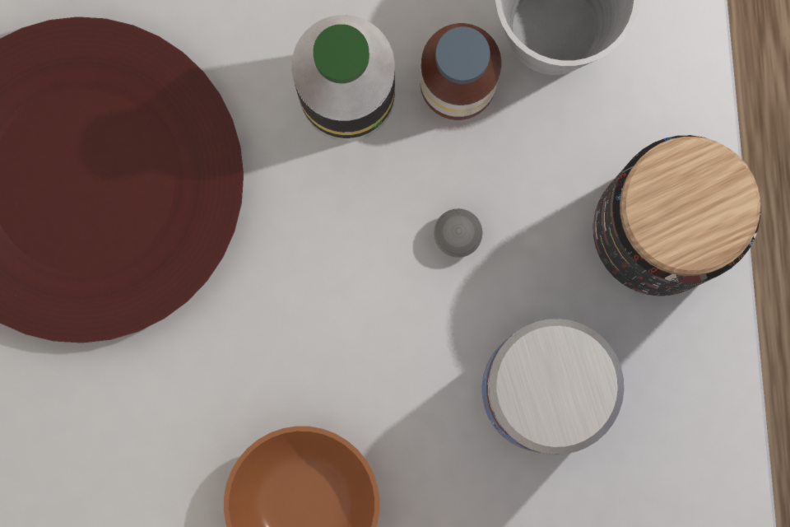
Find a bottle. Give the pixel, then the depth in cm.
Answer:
(459, 71), 121.3 cm

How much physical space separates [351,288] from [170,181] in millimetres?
126

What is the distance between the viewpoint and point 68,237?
1.305m

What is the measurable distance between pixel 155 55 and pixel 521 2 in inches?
8.71

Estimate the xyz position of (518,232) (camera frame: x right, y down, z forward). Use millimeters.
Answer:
(74, -18, 1309)

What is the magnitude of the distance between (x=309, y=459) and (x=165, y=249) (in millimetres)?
150

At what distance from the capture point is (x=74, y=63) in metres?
1.307

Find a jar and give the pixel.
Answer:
[676,216]

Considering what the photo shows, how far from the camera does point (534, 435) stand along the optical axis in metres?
1.190

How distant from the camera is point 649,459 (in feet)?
4.261

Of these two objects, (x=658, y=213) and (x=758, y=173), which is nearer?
(x=658, y=213)

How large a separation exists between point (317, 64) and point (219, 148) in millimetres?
152

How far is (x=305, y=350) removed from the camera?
1.304 m

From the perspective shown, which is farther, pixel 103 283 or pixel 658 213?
pixel 103 283

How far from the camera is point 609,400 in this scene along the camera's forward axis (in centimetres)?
119.1

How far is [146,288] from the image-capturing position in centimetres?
129.5

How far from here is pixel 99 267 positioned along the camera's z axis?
1304 mm

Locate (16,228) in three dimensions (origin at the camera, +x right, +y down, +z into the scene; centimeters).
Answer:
(-22.6, -2.1, 130.5)

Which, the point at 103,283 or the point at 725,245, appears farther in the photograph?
the point at 103,283
